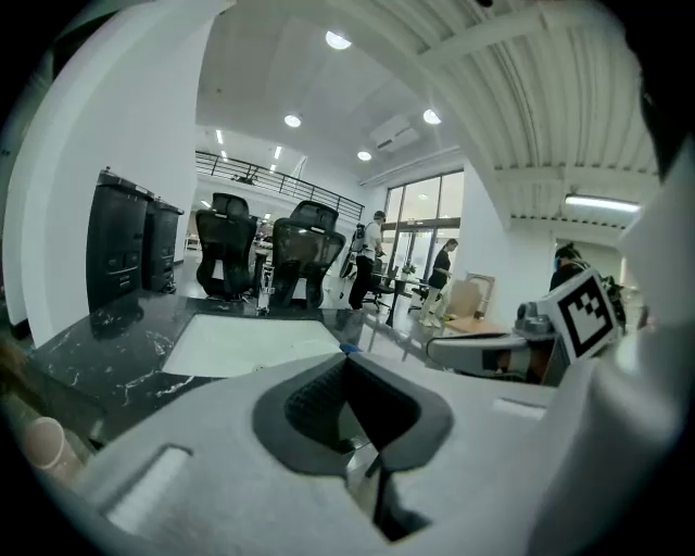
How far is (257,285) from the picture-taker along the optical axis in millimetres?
1258

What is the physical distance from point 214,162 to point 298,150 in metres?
2.89

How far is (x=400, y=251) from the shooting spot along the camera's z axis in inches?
228.28

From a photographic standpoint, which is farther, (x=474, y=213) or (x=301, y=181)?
(x=301, y=181)

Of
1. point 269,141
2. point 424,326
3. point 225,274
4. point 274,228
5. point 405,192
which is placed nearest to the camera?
point 274,228

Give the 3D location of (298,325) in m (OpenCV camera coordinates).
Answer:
(-0.176, 0.182, 0.570)

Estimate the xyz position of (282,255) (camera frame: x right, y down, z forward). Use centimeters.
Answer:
(-42.1, -13.1, 103.9)

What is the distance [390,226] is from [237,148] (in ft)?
20.82

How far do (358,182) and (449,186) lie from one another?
3.54 m

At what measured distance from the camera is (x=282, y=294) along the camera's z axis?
3.694 feet

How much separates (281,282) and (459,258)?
14.141 ft

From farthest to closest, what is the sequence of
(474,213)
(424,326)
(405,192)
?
(405,192), (474,213), (424,326)

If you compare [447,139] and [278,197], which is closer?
[447,139]

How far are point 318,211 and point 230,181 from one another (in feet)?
17.84

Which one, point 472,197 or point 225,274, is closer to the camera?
point 225,274

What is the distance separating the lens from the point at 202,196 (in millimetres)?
3879

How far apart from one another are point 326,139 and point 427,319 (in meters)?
6.55

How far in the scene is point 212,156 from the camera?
383.3 cm

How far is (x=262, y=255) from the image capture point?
47.28 inches

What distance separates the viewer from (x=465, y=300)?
3.47 metres

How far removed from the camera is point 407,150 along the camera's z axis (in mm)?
4710

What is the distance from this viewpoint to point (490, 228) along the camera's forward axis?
3114mm

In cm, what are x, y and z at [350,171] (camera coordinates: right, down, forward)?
(15.1, -424.8, 598.9)
